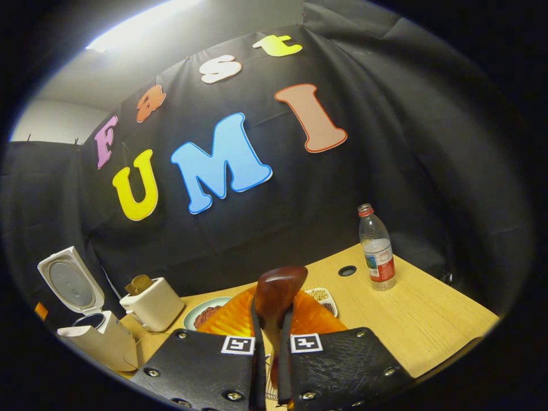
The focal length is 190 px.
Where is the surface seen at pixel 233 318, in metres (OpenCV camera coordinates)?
(-0.023, 0.074, 0.086)

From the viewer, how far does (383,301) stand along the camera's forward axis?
29.3cm

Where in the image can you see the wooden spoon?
(276, 293)

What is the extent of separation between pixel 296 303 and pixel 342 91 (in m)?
0.729

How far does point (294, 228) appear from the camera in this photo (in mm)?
595

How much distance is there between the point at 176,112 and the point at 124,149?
1.185 feet

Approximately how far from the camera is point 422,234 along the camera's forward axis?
511mm

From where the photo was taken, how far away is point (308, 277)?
0.524 metres

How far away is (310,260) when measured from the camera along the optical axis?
60.8 centimetres

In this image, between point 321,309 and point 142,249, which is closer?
point 321,309

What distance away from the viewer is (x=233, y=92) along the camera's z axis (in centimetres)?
57.2

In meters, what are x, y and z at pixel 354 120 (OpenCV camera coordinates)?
(0.279, -0.336, 0.530)

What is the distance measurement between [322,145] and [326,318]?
0.563 metres

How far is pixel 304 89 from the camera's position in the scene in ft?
1.750

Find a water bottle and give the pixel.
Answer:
(377,248)

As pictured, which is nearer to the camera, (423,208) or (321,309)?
(321,309)

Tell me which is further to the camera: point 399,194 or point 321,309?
point 399,194

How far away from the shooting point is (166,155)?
62.2cm

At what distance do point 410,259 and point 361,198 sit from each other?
0.373m
